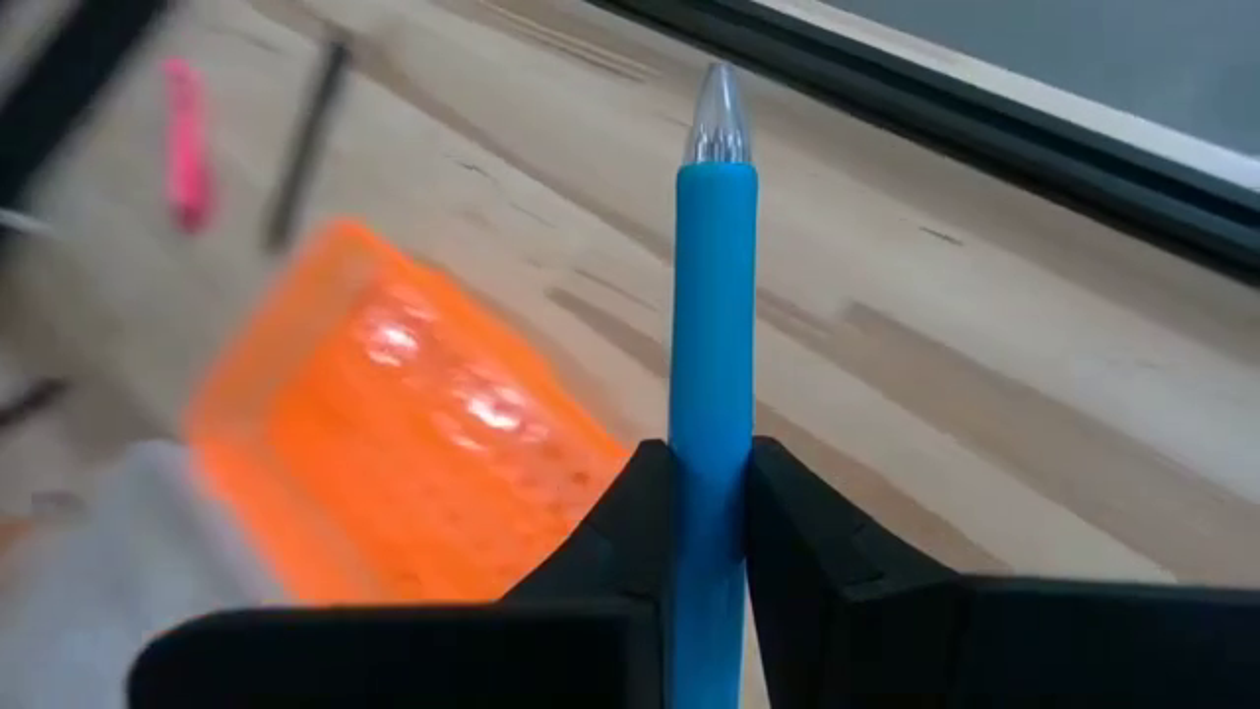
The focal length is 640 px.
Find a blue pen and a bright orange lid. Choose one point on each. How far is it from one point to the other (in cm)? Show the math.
Blue pen: at (715, 229), depth ≈ 9.4 cm
Bright orange lid: at (408, 463), depth ≈ 29.3 cm
Gap across the image ≈ 13.7 cm
Depth gap = 29.3 - 9.4 = 19.9 cm
Distance = sqrt(gap across the image^2 + depth gap^2) = sqrt(13.7^2 + 19.9^2) = 24.2 cm
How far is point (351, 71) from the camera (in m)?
0.381
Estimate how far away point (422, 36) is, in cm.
37.0
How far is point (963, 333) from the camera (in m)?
0.238
